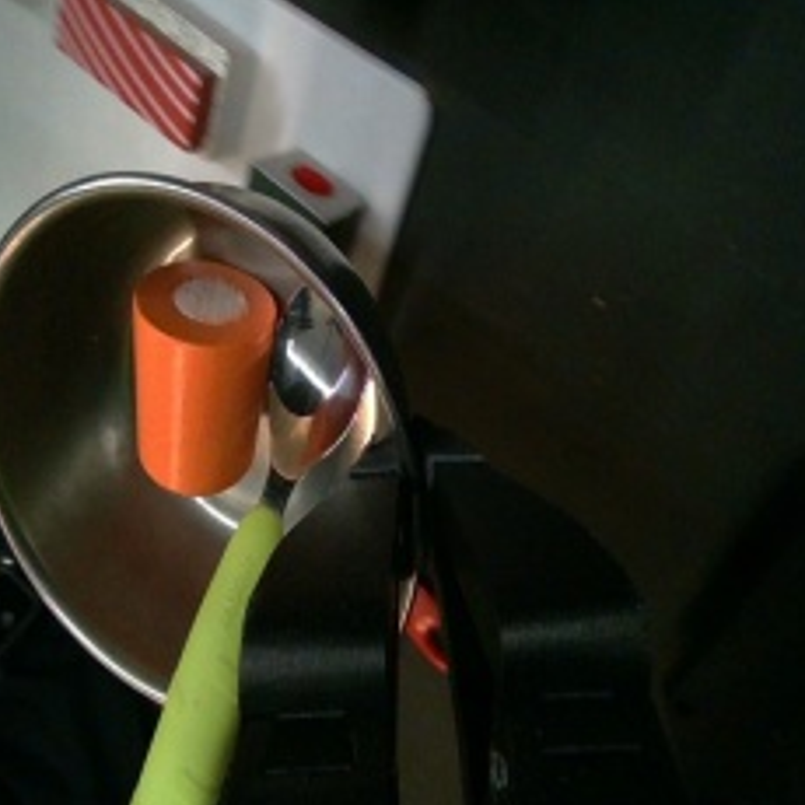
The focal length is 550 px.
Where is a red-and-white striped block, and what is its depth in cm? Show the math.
Pixel: (106, 36)
Edge pixels: (60, 4), (206, 118)
Size in pixels = sqrt((206 - 60)^2 + (118 - 4)^2) = 185 px
Physical size ≈ 7.3 cm
Depth = focal length * physical size / size in pixels = 550 * 7.3 / 185 = 21.7 cm
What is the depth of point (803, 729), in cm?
19.1
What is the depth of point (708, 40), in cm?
17.3
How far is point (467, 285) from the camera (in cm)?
22.4
